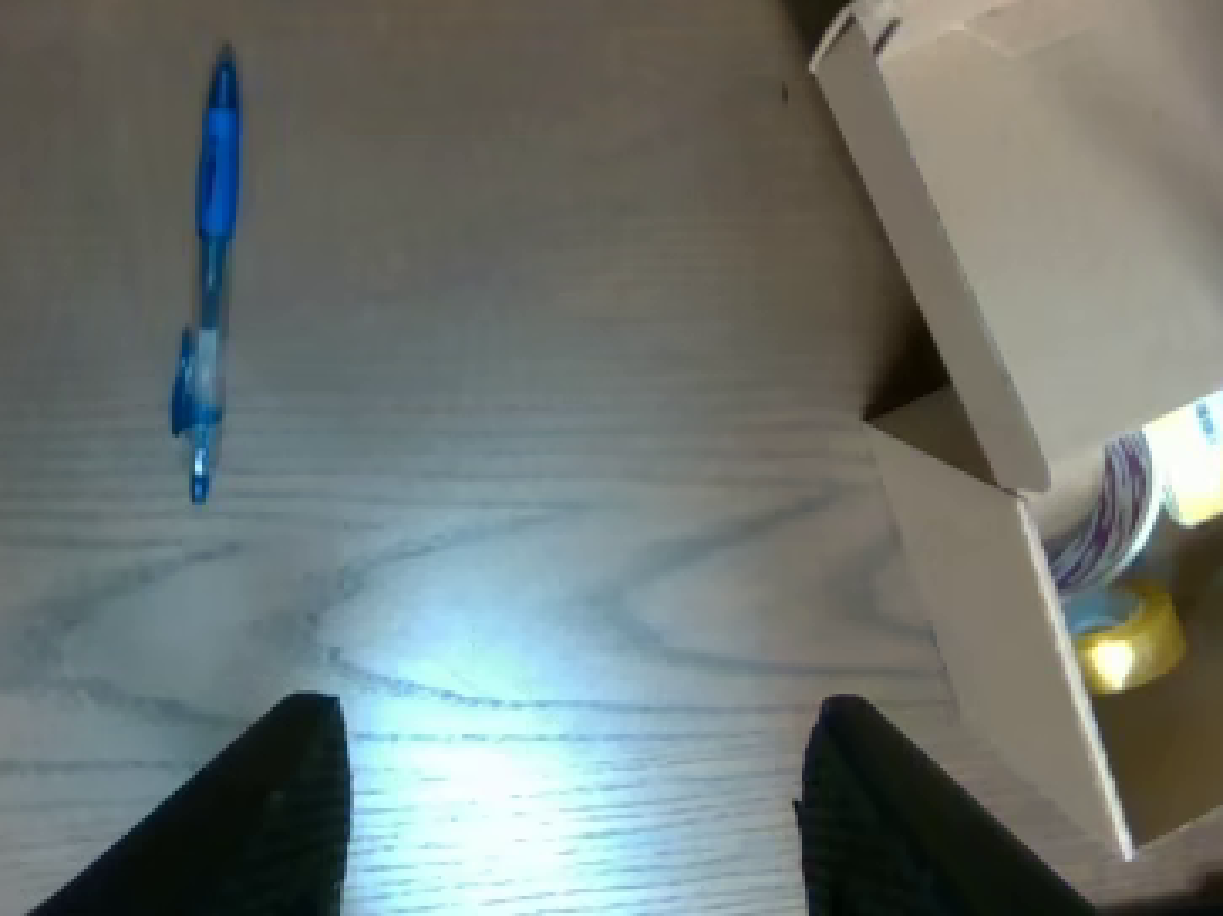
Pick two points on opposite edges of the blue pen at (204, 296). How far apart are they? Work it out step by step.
Physical size ~ 14.5 cm
Edge pixels: (192, 499), (220, 56)
Size in the image = sqrt((220 - 192)**2 + (499 - 56)**2) = 444 px
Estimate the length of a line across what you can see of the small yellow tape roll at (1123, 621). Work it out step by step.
Physical size ~ 3.4 cm
Edge pixels: (1113, 587), (1141, 681)
Size in the image = sqrt((1141 - 1113)**2 + (681 - 587)**2) = 98 px
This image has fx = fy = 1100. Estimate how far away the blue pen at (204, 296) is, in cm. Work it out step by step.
Depth = focal length * physical size / size in the image = 1100 * 14.5 / 444 = 35.9 cm
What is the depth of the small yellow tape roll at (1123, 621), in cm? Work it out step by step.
Depth = focal length * physical size / size in the image = 1100 * 3.4 / 98 = 38.2 cm
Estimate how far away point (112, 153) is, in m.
0.345
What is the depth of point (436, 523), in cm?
38.5
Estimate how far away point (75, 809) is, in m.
0.378
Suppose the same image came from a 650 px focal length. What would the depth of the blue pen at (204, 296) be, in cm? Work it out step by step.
Depth = focal length * physical size / size in the image = 650 * 14.5 / 444 = 21.2 cm
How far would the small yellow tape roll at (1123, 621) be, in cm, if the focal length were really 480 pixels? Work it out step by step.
Depth = focal length * physical size / size in the image = 480 * 3.4 / 98 = 16.7 cm
